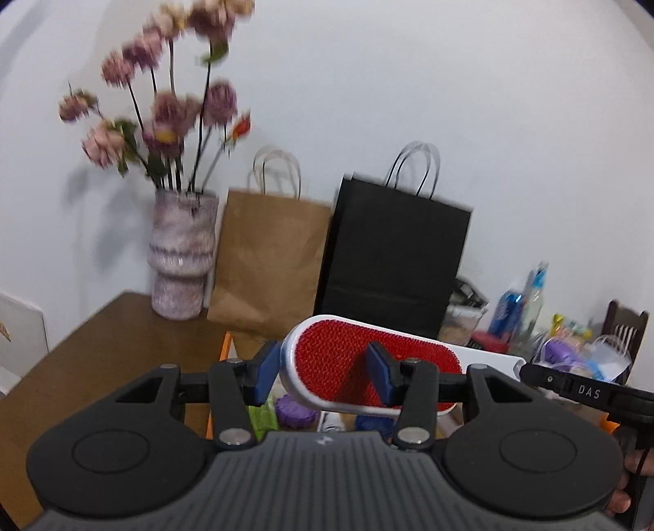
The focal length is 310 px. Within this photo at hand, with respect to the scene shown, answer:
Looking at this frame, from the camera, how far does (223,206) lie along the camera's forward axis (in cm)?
58.7

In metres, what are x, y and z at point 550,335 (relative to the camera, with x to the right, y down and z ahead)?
(0.686, 0.192, 0.731)

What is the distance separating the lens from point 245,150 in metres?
0.57

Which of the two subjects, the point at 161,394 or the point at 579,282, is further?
the point at 579,282

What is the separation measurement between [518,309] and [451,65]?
0.64 m

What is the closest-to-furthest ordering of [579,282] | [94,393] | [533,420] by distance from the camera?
[533,420] → [94,393] → [579,282]

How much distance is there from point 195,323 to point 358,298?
1.033 feet

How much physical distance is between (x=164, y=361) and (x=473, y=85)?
2.809 feet

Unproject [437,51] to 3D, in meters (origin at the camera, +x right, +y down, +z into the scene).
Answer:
(0.264, -0.519, 0.541)

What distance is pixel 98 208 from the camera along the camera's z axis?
56.0 cm

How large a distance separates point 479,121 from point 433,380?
726 millimetres

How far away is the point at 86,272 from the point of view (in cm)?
59.2

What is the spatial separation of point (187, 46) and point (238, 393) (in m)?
0.72

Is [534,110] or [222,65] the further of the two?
[534,110]

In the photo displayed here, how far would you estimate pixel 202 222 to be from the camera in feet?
1.65

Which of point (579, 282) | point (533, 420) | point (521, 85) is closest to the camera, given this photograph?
point (533, 420)

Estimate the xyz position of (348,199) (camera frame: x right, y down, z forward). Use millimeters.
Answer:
(40, -127, 523)

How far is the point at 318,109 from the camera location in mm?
561

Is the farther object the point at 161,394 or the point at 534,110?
the point at 534,110

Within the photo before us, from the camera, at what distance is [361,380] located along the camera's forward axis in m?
0.14

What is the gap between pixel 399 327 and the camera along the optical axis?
58.5cm

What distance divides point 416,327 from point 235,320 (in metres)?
0.36

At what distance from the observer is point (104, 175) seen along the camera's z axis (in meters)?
0.54
